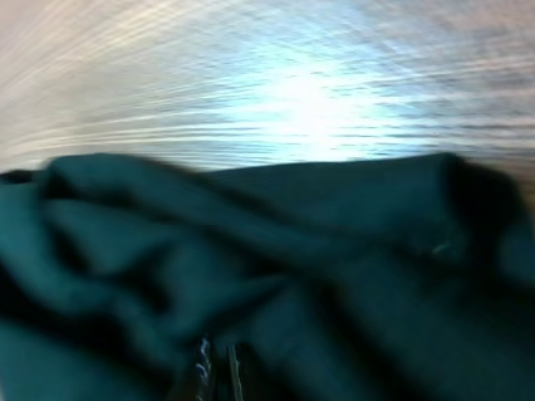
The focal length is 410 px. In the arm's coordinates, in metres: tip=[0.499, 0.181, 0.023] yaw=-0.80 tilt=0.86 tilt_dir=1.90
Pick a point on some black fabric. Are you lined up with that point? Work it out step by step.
Black fabric: pixel (358, 265)
Spot straight below the gripper: (271, 340)
Offset right in the image ≈ 0.020 m
Offset up in the image ≈ 0.022 m
Image right, in the arm's axes = (cos(yaw), sin(yaw)) = (cos(-0.80), sin(-0.80)) = (0.697, -0.717)
Image up, in the arm's axes = (-sin(yaw), cos(yaw)) = (0.717, 0.697)
Move = offset right × image right + offset up × image up = 0.020 × (0.697, -0.717) + 0.022 × (0.717, 0.697) = (0.030, 0.001) m
New position = tip + move = (0.499, 0.181) + (0.030, 0.001) = (0.529, 0.182) m
Length of the move = √(0.030² + 0.001²) = 0.030 m
Lined up (within 0.02 m)? 0.030 ≥ 0.02, so no
